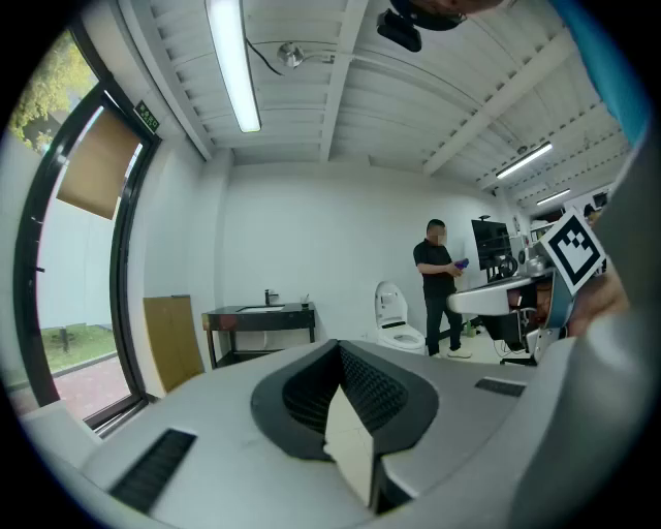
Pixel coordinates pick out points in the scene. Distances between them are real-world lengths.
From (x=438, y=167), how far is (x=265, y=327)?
3359 mm

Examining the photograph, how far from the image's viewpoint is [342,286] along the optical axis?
72.93 inches

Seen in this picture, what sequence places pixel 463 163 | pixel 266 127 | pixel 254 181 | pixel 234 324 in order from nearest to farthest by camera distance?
1. pixel 234 324
2. pixel 266 127
3. pixel 254 181
4. pixel 463 163

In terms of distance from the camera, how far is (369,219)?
6.638ft

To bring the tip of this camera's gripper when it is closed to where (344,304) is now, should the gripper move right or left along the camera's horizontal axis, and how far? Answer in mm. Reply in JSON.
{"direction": "right", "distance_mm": 102}

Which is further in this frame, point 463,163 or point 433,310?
point 463,163

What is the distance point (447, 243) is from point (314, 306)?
2.290 metres

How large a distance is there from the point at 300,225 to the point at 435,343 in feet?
7.039

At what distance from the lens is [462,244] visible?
2.301 m

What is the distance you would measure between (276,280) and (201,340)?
1.110 m

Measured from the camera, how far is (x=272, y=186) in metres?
1.855

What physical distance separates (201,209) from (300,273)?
143.3 cm

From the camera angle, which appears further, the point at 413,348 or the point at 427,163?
the point at 427,163

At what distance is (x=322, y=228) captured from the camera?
1.897 m

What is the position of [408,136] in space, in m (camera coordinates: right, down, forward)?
(1.051, -1.779, 1.774)

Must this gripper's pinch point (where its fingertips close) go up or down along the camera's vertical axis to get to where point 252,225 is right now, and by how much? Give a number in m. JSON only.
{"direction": "up", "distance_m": 0.477}

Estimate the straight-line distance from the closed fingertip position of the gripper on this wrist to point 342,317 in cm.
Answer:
181.6

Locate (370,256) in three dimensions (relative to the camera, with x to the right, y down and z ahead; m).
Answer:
(0.446, -0.046, 1.960)

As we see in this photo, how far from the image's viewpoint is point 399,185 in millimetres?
2199

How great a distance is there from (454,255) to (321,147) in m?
2.632

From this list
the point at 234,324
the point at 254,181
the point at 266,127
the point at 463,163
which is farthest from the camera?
the point at 463,163

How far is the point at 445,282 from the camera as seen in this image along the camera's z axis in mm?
1473

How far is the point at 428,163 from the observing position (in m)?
2.247

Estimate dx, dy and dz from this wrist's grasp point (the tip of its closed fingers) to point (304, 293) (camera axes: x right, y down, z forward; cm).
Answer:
(-37.0, 33.8, 165.7)

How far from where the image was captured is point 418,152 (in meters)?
2.062

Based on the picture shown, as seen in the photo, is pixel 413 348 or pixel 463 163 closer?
pixel 413 348

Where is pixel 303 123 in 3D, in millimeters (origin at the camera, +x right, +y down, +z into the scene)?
(-390, -1661, 1510)
